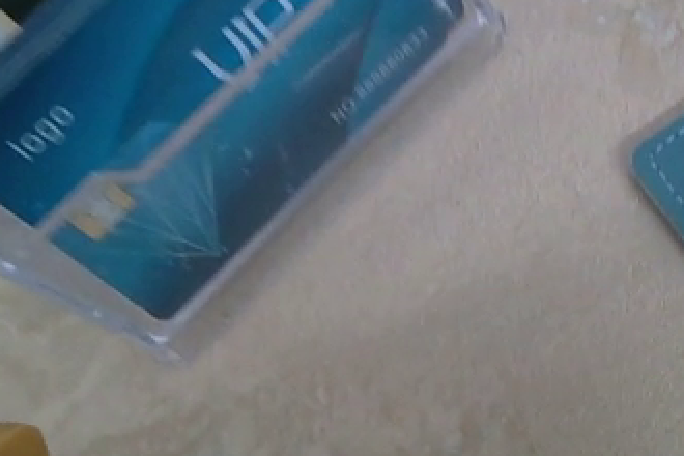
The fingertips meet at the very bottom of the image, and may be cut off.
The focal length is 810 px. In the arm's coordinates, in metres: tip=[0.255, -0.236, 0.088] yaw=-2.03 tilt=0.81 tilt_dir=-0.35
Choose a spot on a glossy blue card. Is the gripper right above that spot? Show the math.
Glossy blue card: pixel (208, 65)
Where the gripper would land: (485, 450)
Error right in the picture ~ -0.049 m
Error up in the picture ~ 0.068 m
Picture right, in the arm's axes = (cos(yaw), sin(yaw)) = (cos(-2.03), sin(-2.03)) = (-0.443, -0.896)
Picture up, in the arm's axes = (-sin(yaw), cos(yaw)) = (0.896, -0.443)
Move = error right * picture right + error up * picture up = -0.049 * (-0.443, -0.896) + 0.068 * (0.896, -0.443) = (0.083, 0.014) m
Goal = tip + move = (0.255, -0.236) + (0.083, 0.014) = (0.338, -0.222) m
Length of the move = sqrt(0.083**2 + 0.014**2) = 0.084 m
Lined up (within 0.02 m)? 0.084 >= 0.02, so no
